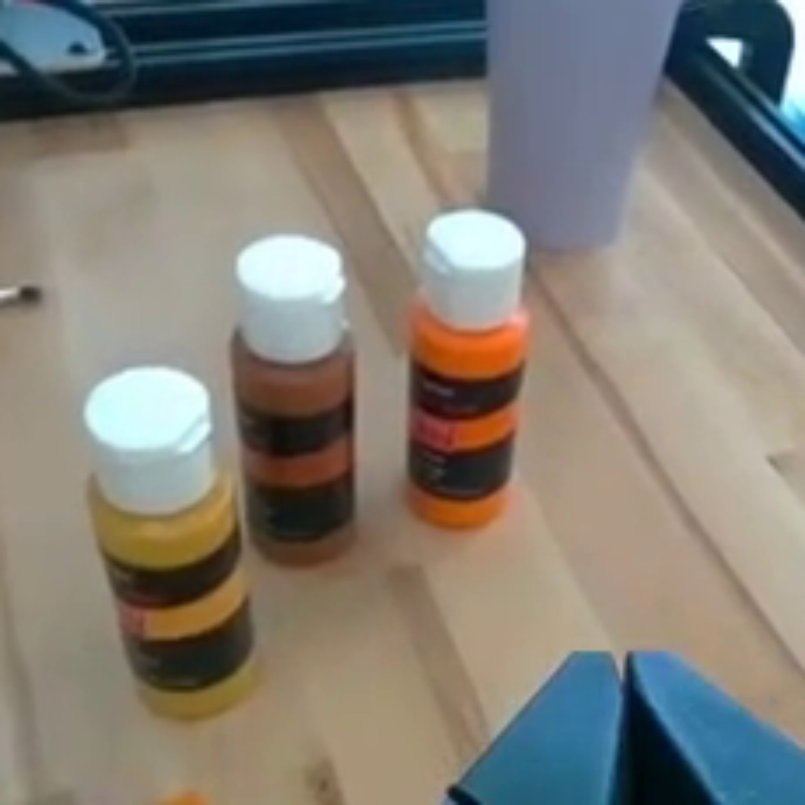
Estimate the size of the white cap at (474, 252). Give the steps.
Physical span ≈ 3.2 cm
Edges: (474, 211), (474, 330)
Span in pixels = 330 - 211 = 119 px
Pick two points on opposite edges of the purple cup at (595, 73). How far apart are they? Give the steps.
Physical span ≈ 6.6 cm
Edges: (488, 73), (659, 73)
Span in pixels = 659 - 488 = 171 px
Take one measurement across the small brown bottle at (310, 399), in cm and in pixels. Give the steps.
Physical span ≈ 3.1 cm
Edges: (236, 401), (352, 399)
Span in pixels = √((352 - 236)² + (401 - 399)²) = 116 px
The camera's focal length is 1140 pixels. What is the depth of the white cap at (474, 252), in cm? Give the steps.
Depth = focal length × physical span / span in pixels = 1140 × 3.2 / 119 = 30.7 cm
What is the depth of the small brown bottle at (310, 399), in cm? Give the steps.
Depth = focal length × physical span / span in pixels = 1140 × 3.1 / 116 = 30.5 cm
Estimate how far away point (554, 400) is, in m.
0.412
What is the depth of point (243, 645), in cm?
30.1
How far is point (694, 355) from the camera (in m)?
0.440
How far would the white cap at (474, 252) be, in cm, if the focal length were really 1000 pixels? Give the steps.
Depth = focal length × physical span / span in pixels = 1000 × 3.2 / 119 = 26.9 cm
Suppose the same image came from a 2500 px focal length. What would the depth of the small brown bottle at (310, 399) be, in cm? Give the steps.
Depth = focal length × physical span / span in pixels = 2500 × 3.1 / 116 = 66.8 cm
